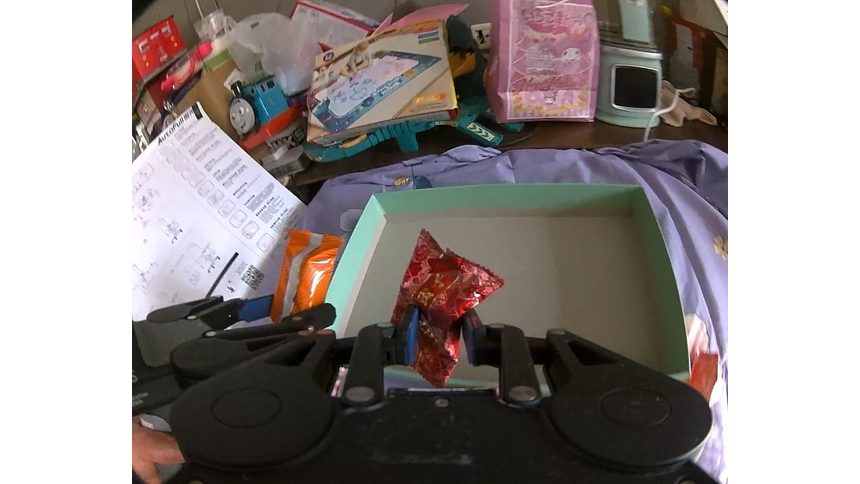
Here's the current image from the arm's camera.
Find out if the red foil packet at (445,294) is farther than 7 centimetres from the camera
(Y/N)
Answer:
Y
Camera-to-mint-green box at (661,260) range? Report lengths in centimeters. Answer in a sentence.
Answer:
The distance from the camera to the mint-green box at (661,260) comes out to 22.9 centimetres.
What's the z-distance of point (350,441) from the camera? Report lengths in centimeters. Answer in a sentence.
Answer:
From the viewpoint of this photo, point (350,441) is 4.1 centimetres away.
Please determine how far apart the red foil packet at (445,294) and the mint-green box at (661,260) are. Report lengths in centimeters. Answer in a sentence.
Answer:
The estimated distance from the mint-green box at (661,260) to the red foil packet at (445,294) is 25.8 centimetres.
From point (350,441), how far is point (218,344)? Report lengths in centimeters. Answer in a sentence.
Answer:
distance from point (350,441) to point (218,344) is roughly 13.0 centimetres
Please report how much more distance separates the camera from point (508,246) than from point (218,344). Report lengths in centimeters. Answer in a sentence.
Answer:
Subtracting the depth of point (218,344) from that of point (508,246) gives 23.2 centimetres.
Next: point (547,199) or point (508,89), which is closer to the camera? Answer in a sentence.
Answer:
Of the two, point (547,199) and point (508,89), the one nearest the camera is point (547,199).
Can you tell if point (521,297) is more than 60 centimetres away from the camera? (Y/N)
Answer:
N
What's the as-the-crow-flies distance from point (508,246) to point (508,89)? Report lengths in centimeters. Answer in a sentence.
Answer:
The distance of point (508,246) from point (508,89) is about 28.1 centimetres.
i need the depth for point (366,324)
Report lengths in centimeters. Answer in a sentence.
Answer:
The camera depth at point (366,324) is 31.7 centimetres.
